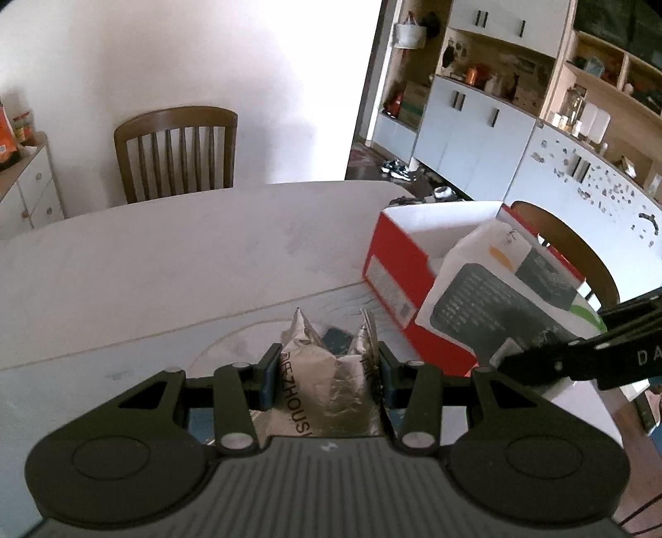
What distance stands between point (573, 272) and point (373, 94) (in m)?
2.958

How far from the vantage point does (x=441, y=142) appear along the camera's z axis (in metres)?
2.251

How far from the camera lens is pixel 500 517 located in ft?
0.109

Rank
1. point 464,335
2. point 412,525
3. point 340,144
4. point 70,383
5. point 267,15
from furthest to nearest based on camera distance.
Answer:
point 340,144
point 267,15
point 70,383
point 464,335
point 412,525

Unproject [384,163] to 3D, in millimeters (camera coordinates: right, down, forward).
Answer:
(512, -1002, 2604)

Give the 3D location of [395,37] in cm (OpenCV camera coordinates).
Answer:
(64.8, -226.0, 224.7)

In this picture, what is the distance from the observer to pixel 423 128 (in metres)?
2.370

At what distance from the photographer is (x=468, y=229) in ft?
1.609

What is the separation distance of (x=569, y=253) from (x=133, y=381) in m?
1.006

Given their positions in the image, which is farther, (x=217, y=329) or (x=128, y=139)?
(x=128, y=139)

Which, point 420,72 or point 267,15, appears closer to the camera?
point 267,15

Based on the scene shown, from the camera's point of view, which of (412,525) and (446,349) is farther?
(446,349)

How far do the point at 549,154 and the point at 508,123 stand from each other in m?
0.373

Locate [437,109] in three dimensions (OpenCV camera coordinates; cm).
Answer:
(90.7, -136.5, 216.8)

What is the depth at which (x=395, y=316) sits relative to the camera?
0.388 metres

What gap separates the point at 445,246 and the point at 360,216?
16.3cm

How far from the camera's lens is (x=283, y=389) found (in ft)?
0.386

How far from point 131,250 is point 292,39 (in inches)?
38.94

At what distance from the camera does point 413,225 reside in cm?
41.5

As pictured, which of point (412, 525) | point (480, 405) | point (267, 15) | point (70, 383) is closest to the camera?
point (412, 525)

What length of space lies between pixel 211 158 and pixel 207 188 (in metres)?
0.124

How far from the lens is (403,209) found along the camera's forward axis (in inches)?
15.18

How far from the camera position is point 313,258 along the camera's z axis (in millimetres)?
455
